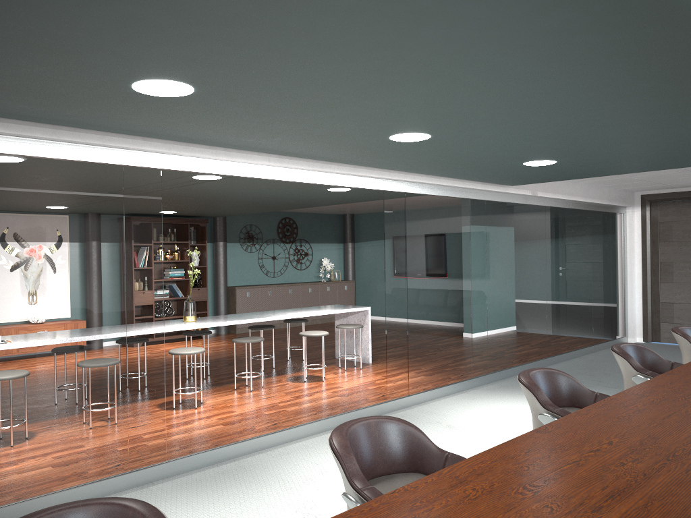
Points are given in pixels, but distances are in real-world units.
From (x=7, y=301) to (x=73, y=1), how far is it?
1.95 meters

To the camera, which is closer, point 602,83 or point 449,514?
point 449,514

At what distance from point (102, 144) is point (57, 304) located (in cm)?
91

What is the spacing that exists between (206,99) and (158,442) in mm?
2122

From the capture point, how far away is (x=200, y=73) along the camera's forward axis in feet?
7.45

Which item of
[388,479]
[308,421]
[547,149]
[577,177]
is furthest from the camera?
[577,177]

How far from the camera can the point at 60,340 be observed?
322 centimetres

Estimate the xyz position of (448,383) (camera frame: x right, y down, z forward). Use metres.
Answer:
(0.97, 1.18, 5.66)

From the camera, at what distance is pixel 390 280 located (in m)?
5.11

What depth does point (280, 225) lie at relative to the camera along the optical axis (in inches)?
459

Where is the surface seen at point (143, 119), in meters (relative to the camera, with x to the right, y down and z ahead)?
(-1.02, -0.70, 3.01)

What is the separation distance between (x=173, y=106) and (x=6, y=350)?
4.97 ft

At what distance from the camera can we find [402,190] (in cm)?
519

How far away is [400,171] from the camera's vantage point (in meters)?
5.06

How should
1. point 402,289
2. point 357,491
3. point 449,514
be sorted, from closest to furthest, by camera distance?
point 449,514
point 357,491
point 402,289

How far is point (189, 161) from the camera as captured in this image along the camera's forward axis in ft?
12.3

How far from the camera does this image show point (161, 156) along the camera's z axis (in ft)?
11.9

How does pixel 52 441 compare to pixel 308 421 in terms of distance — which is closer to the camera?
pixel 52 441

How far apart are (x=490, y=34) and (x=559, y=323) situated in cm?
593

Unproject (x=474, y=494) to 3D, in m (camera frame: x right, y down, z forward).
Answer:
(0.33, 0.61, 1.55)

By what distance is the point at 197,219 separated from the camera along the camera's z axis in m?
9.80

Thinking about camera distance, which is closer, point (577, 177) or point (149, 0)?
point (149, 0)

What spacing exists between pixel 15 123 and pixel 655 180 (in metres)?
6.97
